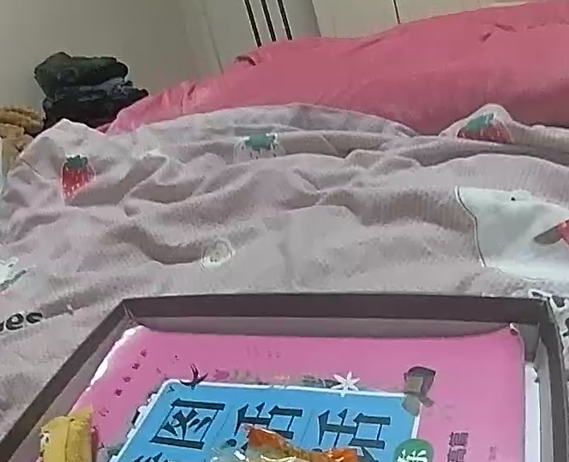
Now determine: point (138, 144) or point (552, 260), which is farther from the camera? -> Point (138, 144).
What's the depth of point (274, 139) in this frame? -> Roughly 613mm.
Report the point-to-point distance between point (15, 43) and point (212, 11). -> Somewhere around 1557mm.
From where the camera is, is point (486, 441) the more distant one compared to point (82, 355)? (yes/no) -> No
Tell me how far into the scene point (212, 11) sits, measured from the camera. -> 3258mm.
